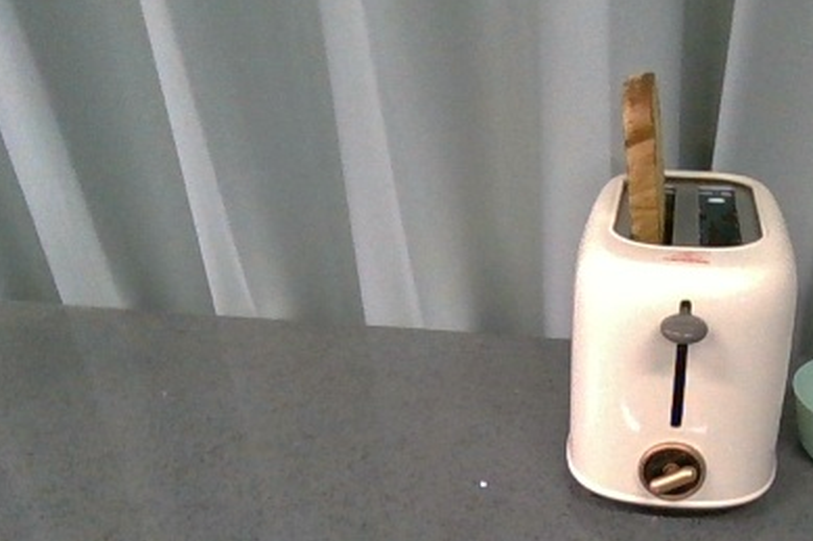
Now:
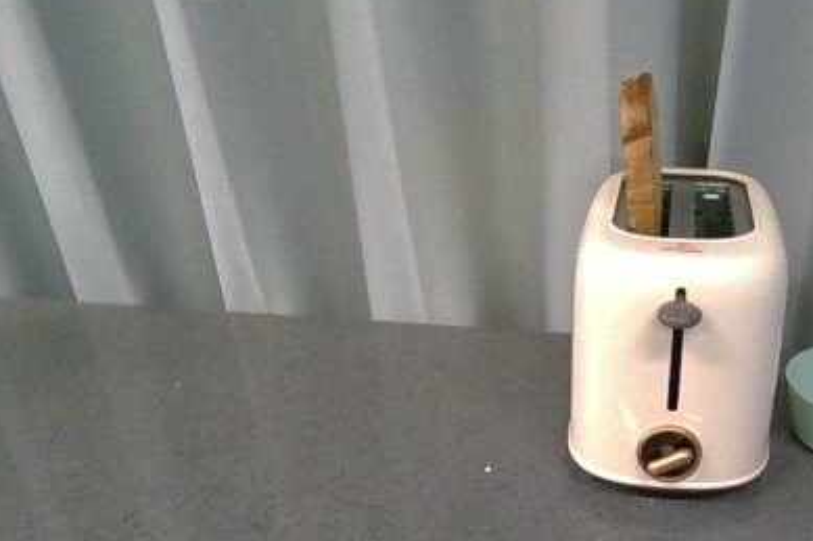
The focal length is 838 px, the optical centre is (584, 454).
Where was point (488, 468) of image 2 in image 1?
[483, 483]
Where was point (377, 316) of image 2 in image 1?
[370, 321]
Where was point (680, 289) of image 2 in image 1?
[684, 301]
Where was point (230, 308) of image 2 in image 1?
[220, 311]
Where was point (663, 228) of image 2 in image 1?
[667, 234]
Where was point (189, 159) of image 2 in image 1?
[176, 159]
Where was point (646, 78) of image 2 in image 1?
[649, 78]
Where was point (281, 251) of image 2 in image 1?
[271, 254]
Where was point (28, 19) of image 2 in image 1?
[7, 14]
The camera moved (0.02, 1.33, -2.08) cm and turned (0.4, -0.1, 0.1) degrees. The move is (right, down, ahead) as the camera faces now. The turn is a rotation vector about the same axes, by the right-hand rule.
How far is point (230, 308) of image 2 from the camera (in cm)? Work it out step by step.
Match in image 1: (220, 311)
Lens distortion: small
With the camera's turn undone = (220, 311) rotated by (-0.4, 0.1, -0.1) degrees = (222, 318)
Disparity in y = 318 - 308 = 10 px
Pixels from centre = 318 - 454 = -136 px
Depth = (focal length * move down - pixels from centre * move ahead) / disparity = (838 * 1.33 - (-136) * (-2.08)) / 10 = (1114.54 - 282.88) / 10 = 831.66 / 10 = 83.2 cm
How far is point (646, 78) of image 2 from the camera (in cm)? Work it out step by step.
Match in image 1: (649, 78)
Lens distortion: small
With the camera's turn undone = (649, 78) rotated by (-0.4, 0.1, -0.1) degrees = (650, 85)
Disparity in y = 85 - 78 = 7 px, too small to triangulate
Depth by eye: about 50.3 cm
